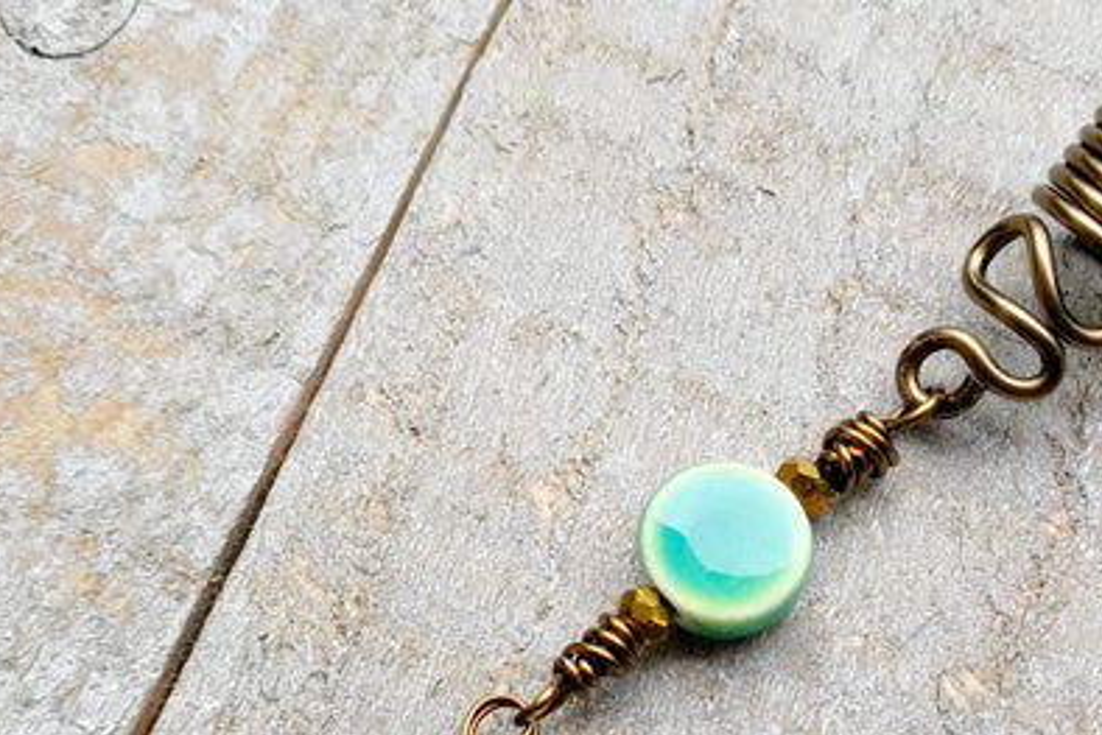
The depth of the point at (337, 216) is 0.176 m.
The depth of the point at (907, 93) is 0.179 m.
The depth of the point at (798, 129) is 0.179 m.
The depth of the turquoise glass disc bead at (725, 549) is 0.161 m.
